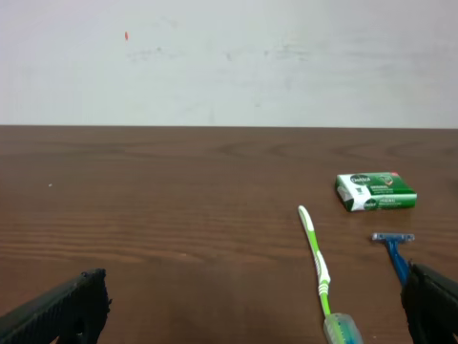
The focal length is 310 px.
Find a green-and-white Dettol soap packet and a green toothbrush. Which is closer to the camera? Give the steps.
Green-and-white Dettol soap packet: pixel (371, 191), depth ≈ 38.3 cm
Green toothbrush: pixel (341, 321), depth ≈ 25.2 cm
Comparison: 25.2 < 38.3
Closer: green toothbrush
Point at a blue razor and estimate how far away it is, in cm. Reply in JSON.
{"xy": [392, 239], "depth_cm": 33.8}
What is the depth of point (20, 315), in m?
0.066
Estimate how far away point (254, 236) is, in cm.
35.2
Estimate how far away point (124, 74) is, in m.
0.557
